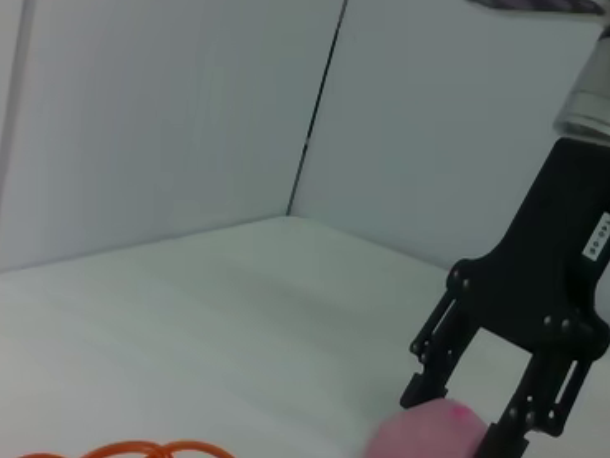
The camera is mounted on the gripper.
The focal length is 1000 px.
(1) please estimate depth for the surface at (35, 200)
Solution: 0.604 m
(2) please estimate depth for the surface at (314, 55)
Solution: 0.849 m
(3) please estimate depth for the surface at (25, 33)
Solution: 0.548 m
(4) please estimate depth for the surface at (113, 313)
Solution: 0.586 m
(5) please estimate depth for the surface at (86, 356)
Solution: 0.522 m
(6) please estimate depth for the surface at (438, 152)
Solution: 0.863 m
